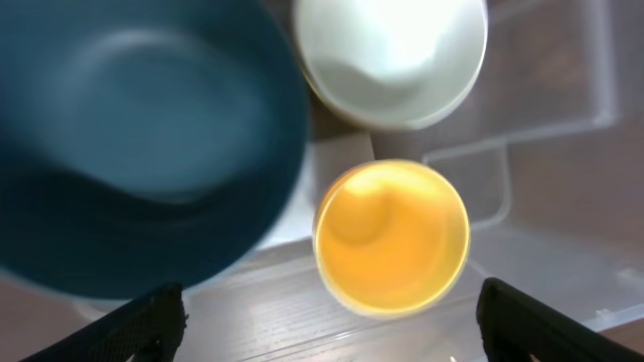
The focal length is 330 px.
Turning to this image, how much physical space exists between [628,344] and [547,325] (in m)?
0.402

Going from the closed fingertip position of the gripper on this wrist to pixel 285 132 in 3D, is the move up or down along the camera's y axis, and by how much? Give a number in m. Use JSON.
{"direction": "up", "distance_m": 0.061}

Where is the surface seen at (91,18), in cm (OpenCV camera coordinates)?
(-12.5, -8.7, 17.3)

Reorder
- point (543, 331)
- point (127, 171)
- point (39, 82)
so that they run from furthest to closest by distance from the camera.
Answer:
point (127, 171)
point (39, 82)
point (543, 331)

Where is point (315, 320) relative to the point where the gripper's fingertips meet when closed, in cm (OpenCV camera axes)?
(-0.7, 8.2, 17.6)

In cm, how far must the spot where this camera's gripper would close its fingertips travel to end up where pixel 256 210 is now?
10.1

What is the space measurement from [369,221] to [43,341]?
0.254m

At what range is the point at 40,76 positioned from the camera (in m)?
0.171

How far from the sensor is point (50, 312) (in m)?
0.235

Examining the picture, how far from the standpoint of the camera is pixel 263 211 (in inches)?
7.13

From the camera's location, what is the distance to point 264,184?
19.8cm

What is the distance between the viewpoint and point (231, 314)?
10.17 inches

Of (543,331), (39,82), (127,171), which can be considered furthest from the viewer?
(127,171)

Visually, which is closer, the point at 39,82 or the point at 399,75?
the point at 39,82

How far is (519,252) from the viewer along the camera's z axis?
300mm

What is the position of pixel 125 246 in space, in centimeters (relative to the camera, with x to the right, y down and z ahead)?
(-11.4, 3.7, 18.5)

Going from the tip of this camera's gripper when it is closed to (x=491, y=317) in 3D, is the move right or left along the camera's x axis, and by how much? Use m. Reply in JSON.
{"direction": "right", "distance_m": 0.042}

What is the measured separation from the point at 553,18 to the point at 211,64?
0.962 feet

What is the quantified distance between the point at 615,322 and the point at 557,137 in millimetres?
201

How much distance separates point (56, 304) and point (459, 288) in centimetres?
32.1

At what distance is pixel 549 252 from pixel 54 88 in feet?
1.317

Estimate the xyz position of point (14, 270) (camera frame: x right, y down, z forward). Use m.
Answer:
(-0.138, 0.040, 0.144)

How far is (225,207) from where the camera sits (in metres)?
0.209

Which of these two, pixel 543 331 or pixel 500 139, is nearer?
pixel 543 331

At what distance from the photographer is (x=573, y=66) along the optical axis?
0.959 ft

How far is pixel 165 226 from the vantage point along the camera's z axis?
0.673ft

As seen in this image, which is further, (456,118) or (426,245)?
(456,118)
